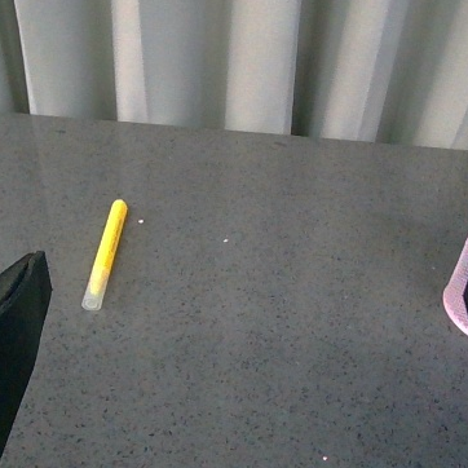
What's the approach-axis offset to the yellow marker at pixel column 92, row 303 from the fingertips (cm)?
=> 22.5
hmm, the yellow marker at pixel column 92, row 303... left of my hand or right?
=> left
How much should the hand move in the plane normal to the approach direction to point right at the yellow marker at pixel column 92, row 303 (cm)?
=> left 9.9; down 23.3
